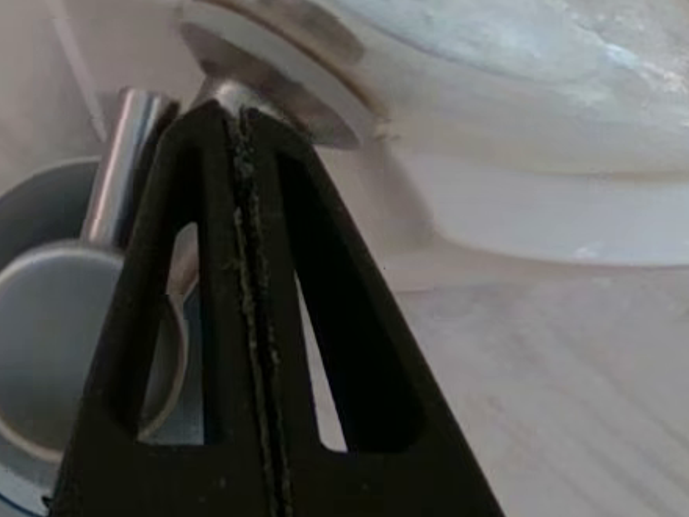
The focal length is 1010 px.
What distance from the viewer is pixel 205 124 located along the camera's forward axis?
0.413ft

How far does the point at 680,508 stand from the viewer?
40.8 centimetres

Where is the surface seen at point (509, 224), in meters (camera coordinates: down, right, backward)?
(-0.005, 0.022, -0.151)

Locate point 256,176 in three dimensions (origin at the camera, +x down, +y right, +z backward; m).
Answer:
(-0.010, -0.011, -0.117)

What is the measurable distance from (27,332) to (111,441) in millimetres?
49

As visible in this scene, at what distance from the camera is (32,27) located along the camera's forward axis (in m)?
0.372

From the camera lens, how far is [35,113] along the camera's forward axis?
0.370 meters

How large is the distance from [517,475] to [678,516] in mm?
60

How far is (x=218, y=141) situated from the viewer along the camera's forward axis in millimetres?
122

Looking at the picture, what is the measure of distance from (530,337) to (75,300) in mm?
293

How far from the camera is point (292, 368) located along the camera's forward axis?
0.308 feet

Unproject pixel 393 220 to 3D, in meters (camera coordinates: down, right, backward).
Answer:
(-0.006, 0.006, -0.152)

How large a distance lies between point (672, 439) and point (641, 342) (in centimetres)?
3.7

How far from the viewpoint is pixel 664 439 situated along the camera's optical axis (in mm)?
408

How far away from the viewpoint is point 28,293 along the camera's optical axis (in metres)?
0.127

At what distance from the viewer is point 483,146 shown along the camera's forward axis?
0.148 metres

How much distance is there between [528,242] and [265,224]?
0.055 meters
